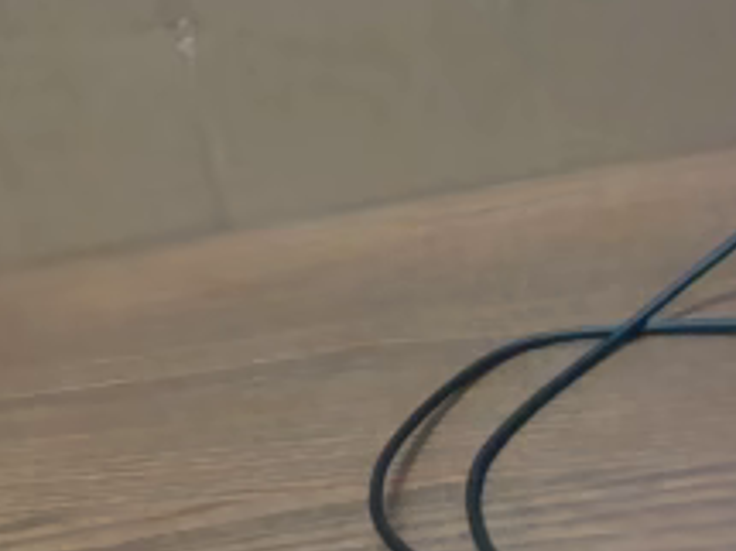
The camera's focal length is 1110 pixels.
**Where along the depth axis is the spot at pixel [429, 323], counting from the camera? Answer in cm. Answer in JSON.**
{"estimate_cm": 51.1}

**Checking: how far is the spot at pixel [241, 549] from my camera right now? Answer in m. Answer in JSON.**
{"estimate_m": 0.395}

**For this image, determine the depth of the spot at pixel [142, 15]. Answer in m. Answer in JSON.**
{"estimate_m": 0.597}

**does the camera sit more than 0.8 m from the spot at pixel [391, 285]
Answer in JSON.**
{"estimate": false}

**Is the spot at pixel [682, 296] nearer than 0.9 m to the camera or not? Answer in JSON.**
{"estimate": true}

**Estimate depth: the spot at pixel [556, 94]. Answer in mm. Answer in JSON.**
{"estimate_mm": 603}

